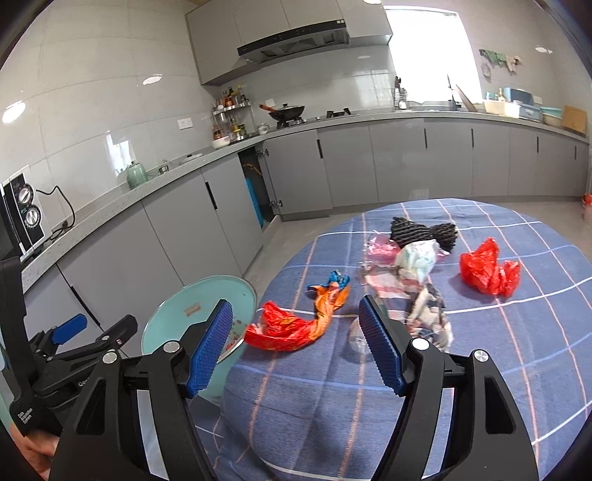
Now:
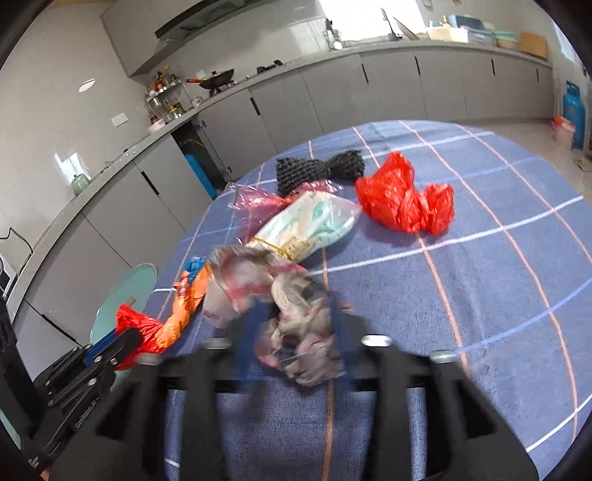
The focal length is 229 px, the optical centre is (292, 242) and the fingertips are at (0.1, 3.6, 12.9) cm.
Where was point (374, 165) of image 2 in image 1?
[460, 238]
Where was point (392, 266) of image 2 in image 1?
[481, 314]
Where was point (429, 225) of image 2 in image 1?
[504, 290]
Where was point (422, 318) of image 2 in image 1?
[501, 347]
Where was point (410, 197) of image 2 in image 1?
[497, 271]
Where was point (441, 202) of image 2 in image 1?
[514, 275]
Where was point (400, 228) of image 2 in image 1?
[488, 291]
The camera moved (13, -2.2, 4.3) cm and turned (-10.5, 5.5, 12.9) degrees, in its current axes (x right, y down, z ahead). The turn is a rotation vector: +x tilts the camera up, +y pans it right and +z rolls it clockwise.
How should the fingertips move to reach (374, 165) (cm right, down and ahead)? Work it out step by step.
Same point in image 1: (460, 238)
Lens distortion: too large to triangulate
Depth ≈ 28.4 cm
Right of the camera ≈ 11.1 cm
Down from the camera ≈ -10.5 cm
From the fingertips = (right, down, depth) - fingertips = (11.1, -10.5, 28.4) - (0.1, 3.6, 12.9) = (11.0, -14.1, 15.5) cm
Between the fingers? no
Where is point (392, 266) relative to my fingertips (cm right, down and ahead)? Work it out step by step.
Same point in image 1: (481, 314)
Lens distortion: too large to triangulate
Depth ≈ 17.4 cm
Right of the camera ≈ 8.1 cm
Down from the camera ≈ 1.9 cm
From the fingertips = (right, down, depth) - fingertips = (8.1, 1.9, 17.4) - (0.1, 3.6, 12.9) = (8.0, -1.7, 4.5) cm
Between the fingers? no
